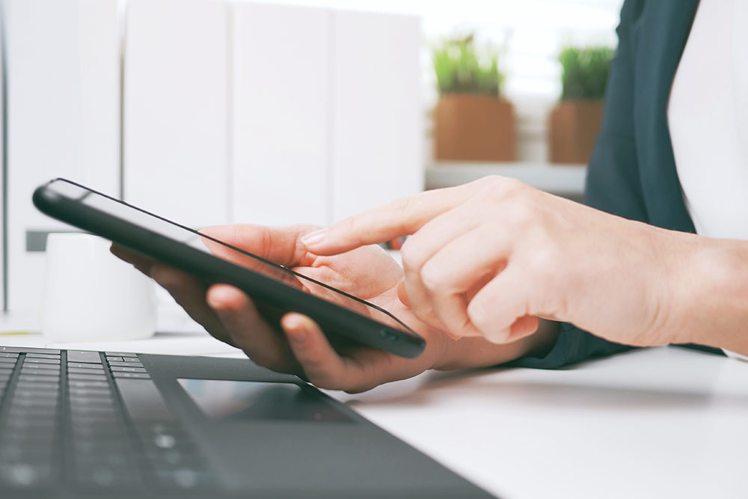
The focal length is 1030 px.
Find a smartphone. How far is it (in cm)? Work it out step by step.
Pixel: (212, 268)
Edges: (36, 190), (422, 349)
Span in the image = √((422 − 36)² + (349 − 190)²) = 417 px
Actual span ≈ 16.8 cm
Distance from the camera = focal length × actual span / span in the image = 1030 × 16.8 / 417 = 41.5 cm
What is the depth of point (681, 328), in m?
0.465
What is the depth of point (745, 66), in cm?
60.2
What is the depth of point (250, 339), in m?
0.441
